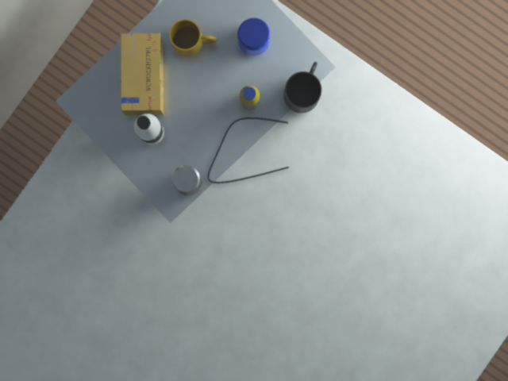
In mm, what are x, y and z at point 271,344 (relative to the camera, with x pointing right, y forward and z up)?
(43, 2966, -369)

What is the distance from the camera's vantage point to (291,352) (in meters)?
2.966

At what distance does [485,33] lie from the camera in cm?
376.6

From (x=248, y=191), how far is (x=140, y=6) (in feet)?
3.351

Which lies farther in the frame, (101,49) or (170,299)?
(101,49)

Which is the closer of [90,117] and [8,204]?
[90,117]

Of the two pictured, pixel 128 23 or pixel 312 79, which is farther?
pixel 128 23

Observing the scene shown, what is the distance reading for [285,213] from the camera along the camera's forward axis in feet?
9.787

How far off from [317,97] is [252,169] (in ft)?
0.779

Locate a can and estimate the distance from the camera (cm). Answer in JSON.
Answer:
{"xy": [186, 180], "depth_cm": 286.4}

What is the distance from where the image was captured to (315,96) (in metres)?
2.993

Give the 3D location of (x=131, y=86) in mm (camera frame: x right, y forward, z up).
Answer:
(-289, 2903, 246)

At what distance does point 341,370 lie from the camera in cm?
296.3

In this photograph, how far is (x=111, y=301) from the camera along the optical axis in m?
2.972

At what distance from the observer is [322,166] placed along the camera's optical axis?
9.806ft

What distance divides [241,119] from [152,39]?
0.290m

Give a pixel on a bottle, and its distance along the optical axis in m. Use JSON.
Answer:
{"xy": [249, 98], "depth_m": 2.863}

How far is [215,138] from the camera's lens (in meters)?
2.992

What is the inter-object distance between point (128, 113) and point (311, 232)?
0.525 m
